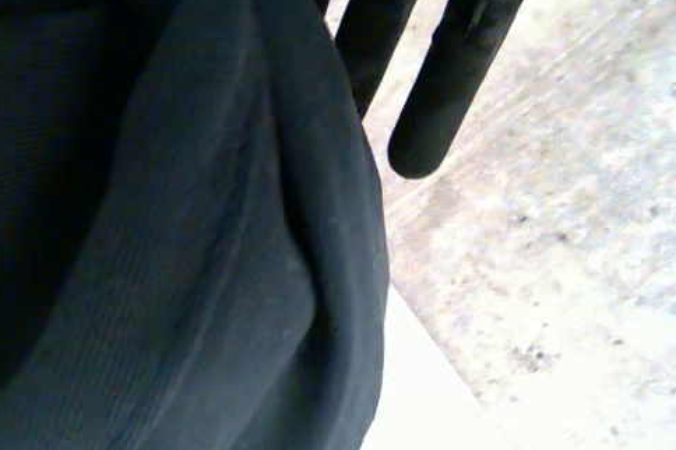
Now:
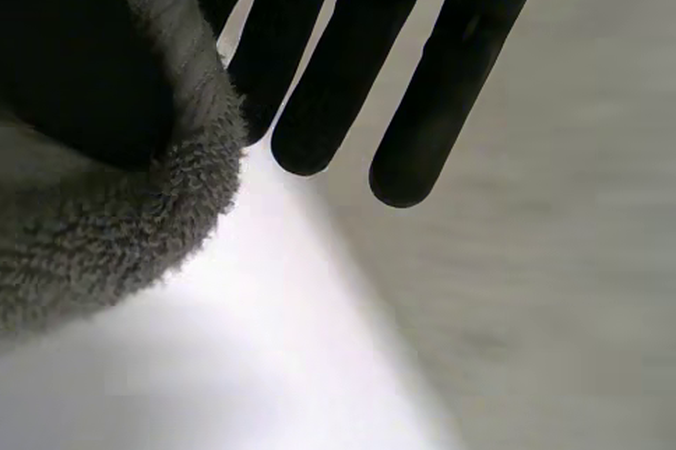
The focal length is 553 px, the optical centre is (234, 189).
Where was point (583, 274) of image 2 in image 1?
[604, 292]
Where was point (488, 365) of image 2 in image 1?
[528, 374]
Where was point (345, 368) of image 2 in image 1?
[433, 390]
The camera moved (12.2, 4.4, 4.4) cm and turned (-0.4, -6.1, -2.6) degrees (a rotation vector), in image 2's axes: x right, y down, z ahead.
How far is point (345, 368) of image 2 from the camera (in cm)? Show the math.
Same point in image 1: (433, 390)
Lens distortion: small
With the camera's turn undone = (433, 390) rotated by (0.4, 6.1, 2.6) degrees = (492, 405)
Shift in x = 492 - 345 = 147 px
Pixels from centre = 492 - 234 = 258 px
Depth = (focal length * move right - pixels from centre * move ahead) / shift = (553 * 12.2 - 258 * 4.4) / 147 = (6746.6 - 1135.2) / 147 = 5611.4 / 147 = 38.2 cm
